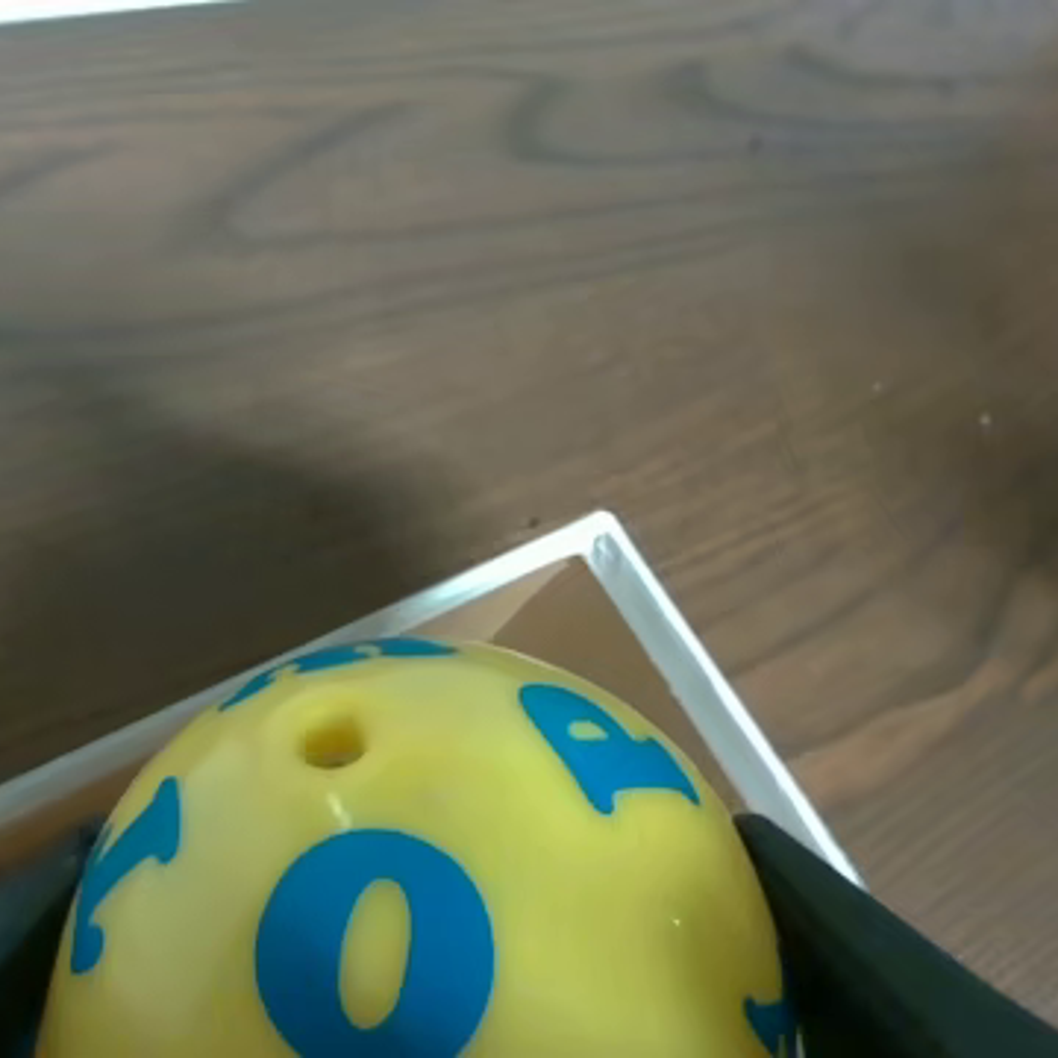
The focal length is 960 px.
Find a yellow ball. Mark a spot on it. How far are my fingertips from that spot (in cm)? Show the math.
Where the fingertips would meet: pixel (401, 869), depth: about 9.5 cm
Yellow ball: pixel (415, 886), depth: about 6.7 cm
Ahead = object depth - fingertip depth = 6.7 - 9.5 = -2.8 cm
Right of the fingertips: about 0.1 cm
Down from the fingertips: about -0.9 cm
Straight-line distance = sqrt(ahead^2 + right^2 + down^2) = sqrt((-2.8)^2 + 0.1^2 + (-0.9)^2) = 2.9 cm
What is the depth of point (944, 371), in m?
0.378
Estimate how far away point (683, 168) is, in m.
0.388
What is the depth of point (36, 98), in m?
0.316
